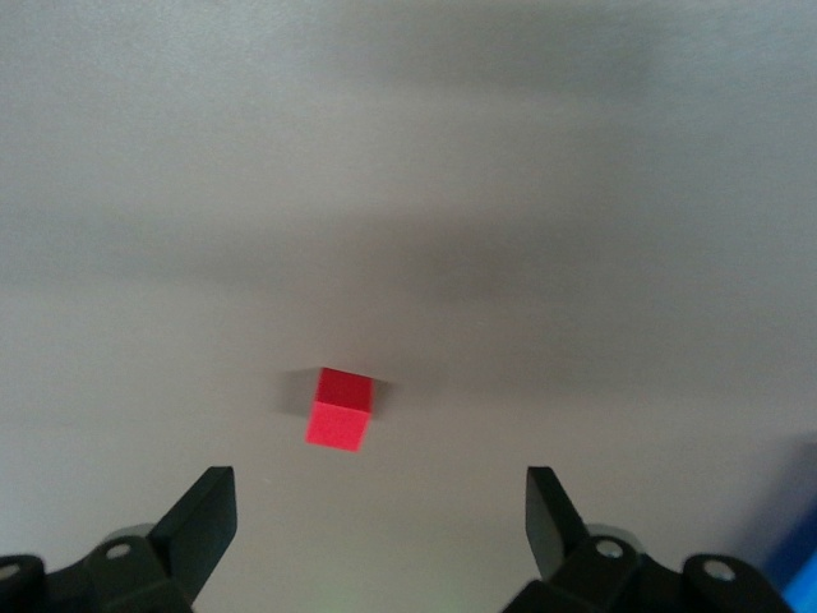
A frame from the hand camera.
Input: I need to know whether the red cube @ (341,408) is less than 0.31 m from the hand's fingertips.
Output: Yes
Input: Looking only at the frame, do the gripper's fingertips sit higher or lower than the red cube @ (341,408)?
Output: Lower
